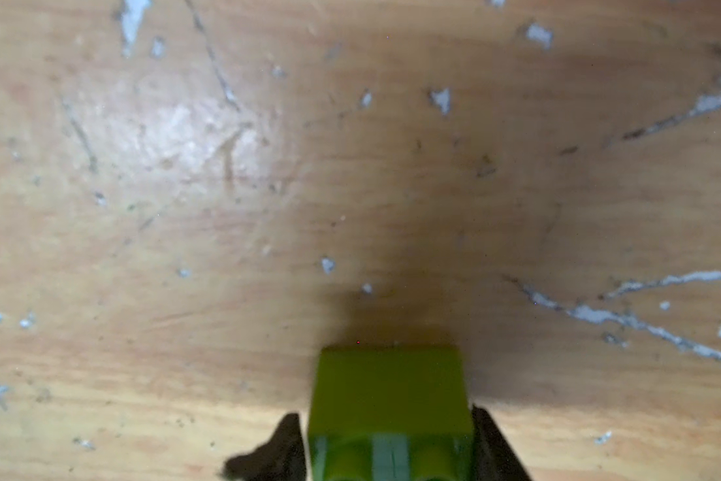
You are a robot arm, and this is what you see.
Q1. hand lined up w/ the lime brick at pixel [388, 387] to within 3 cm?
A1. yes

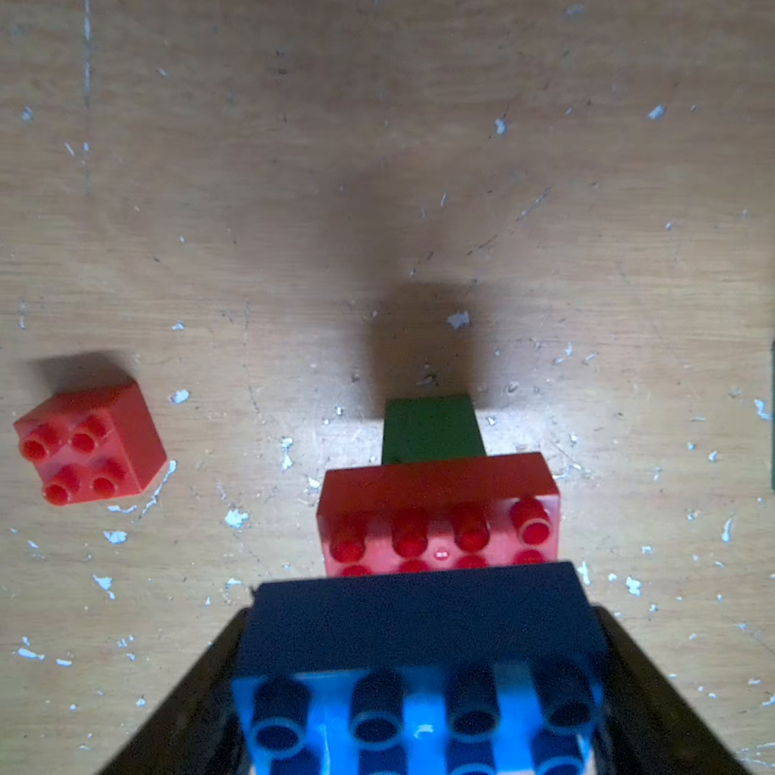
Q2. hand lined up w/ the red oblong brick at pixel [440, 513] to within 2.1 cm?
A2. yes

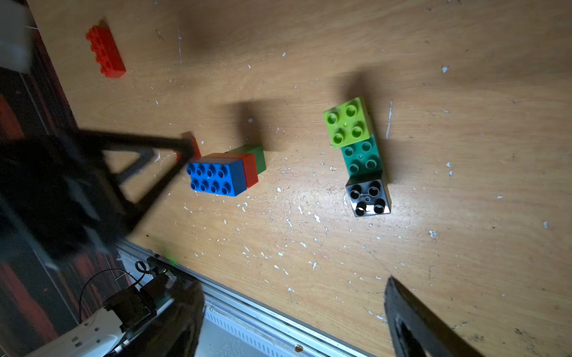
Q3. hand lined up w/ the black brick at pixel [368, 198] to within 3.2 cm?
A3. no

